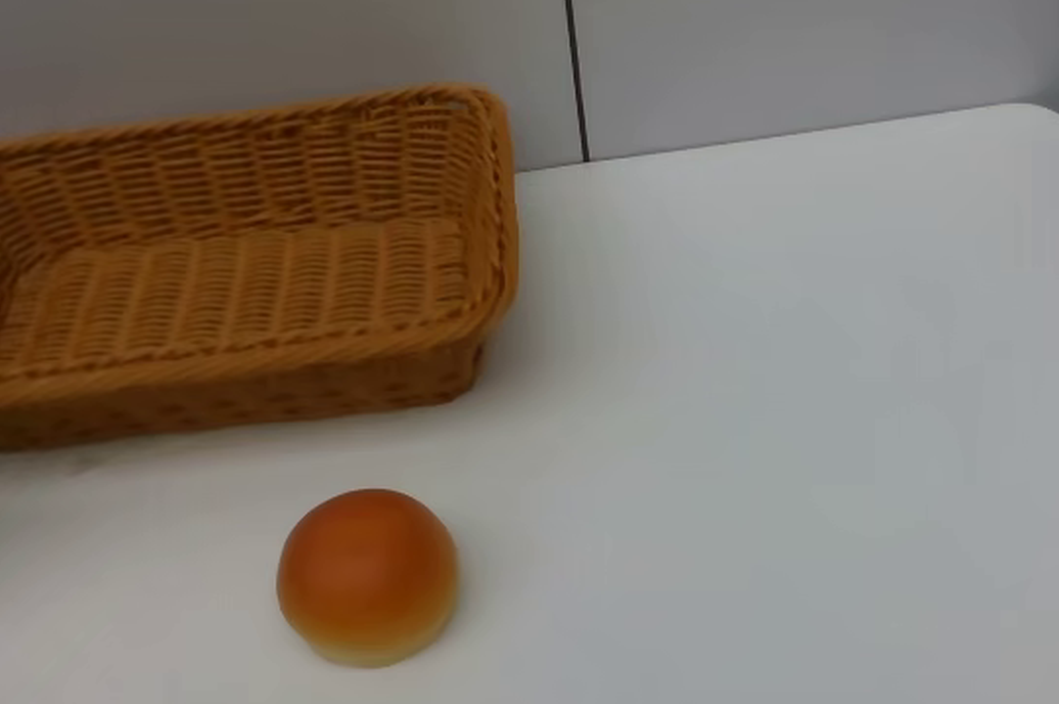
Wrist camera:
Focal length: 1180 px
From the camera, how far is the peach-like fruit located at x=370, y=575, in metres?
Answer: approximately 0.422 m
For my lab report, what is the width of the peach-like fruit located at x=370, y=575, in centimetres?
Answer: approximately 6.5 cm
